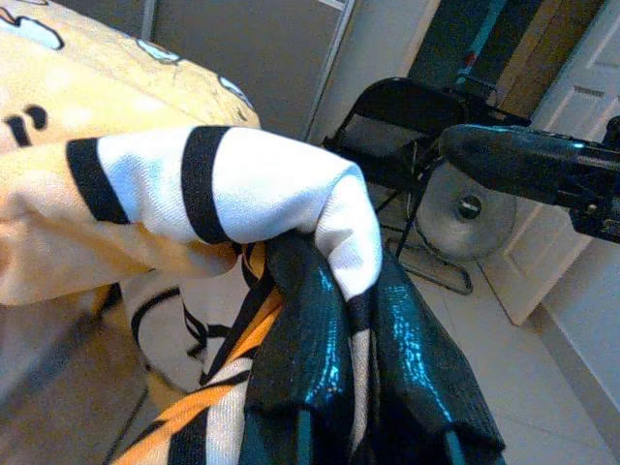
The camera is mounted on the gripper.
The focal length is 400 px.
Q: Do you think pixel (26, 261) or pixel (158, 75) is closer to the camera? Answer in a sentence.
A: The nearer to the camera, of pixel (26, 261) and pixel (158, 75), is pixel (26, 261).
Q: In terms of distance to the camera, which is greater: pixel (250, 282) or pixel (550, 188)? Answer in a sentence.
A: Depth comparison of pixel (250, 282) and pixel (550, 188): the farther is pixel (550, 188).
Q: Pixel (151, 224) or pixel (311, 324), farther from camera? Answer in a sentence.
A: Of pixel (151, 224) and pixel (311, 324), the one farther from the camera is pixel (151, 224).
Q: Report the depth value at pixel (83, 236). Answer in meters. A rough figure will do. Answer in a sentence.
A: In camera coordinates, pixel (83, 236) has a depth of 0.11 meters.
